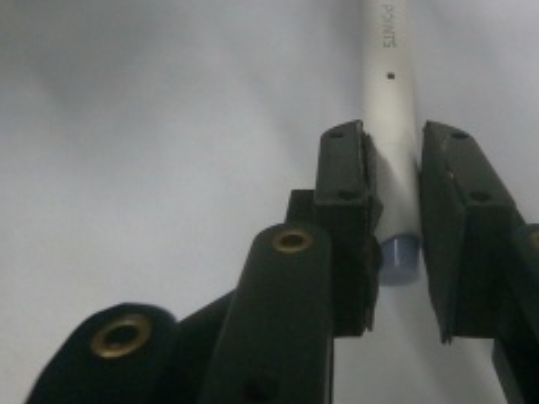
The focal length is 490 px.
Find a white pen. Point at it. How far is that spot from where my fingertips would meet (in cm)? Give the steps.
Where the fingertips would meet: pixel (383, 168), depth ≈ 11.2 cm
White pen: pixel (389, 120), depth ≈ 9.8 cm
Forward = object depth − fingertip depth = 9.8 − 11.2 = -1.4 cm
Right of the fingertips ≈ 0.0 cm
Down from the fingertips ≈ -1.0 cm
Straight-line distance = √(forward² + right² + down²) = √((-1.4)² + 0.0² + (-1.0)²) = 1.7 cm
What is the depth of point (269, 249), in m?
0.068
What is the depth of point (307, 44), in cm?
17.7
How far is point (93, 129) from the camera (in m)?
0.160
